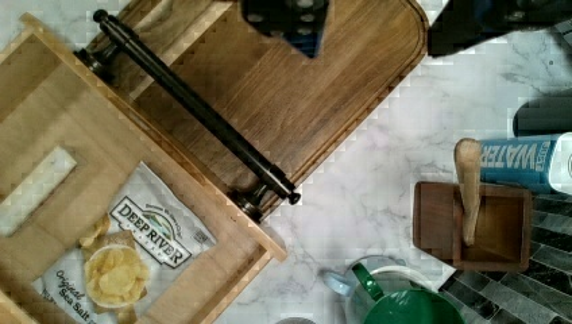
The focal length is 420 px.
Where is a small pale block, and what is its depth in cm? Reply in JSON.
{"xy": [34, 193], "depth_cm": 45.9}
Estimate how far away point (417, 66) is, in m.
0.558
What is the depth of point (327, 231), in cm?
55.0
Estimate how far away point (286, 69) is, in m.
0.533
